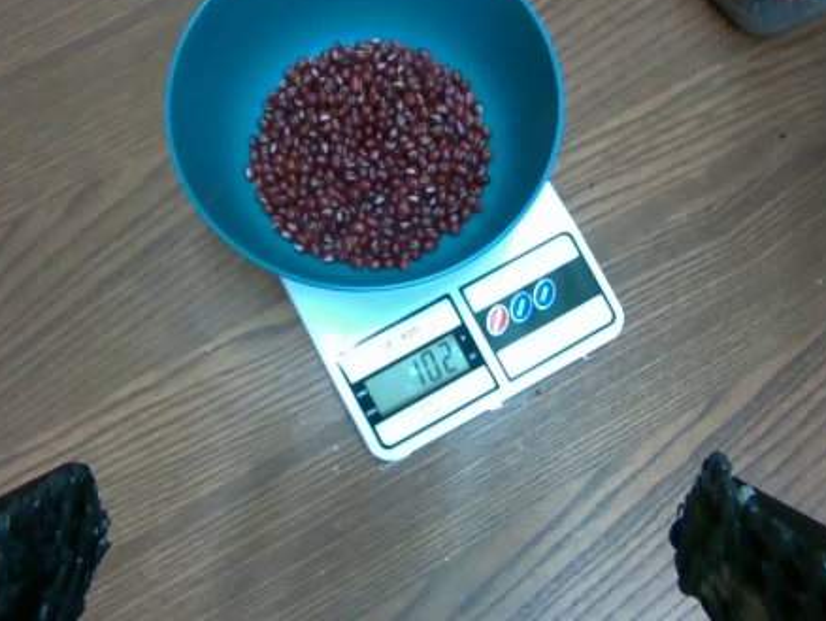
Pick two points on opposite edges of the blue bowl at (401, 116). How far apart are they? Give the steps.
True size ≈ 16.7 cm
Edges: (166, 116), (562, 116)
Size in the image = 562 - 166 = 396 px
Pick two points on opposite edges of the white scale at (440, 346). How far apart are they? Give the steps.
True size ≈ 15.2 cm
Edges: (330, 375), (586, 247)
Size in the image = sqrt((586 - 330)^2 + (375 - 247)^2) = 286 px
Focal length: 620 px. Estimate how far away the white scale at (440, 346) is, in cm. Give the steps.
Distance = focal length * true size / size in the image = 620 * 15.2 / 286 = 33.0 cm
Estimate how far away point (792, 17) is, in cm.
34.7
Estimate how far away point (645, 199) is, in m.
0.355
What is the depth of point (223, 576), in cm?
31.1
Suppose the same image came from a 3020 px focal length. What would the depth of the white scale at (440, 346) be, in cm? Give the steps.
Distance = focal length * true size / size in the image = 3020 * 15.2 / 286 = 160.5 cm
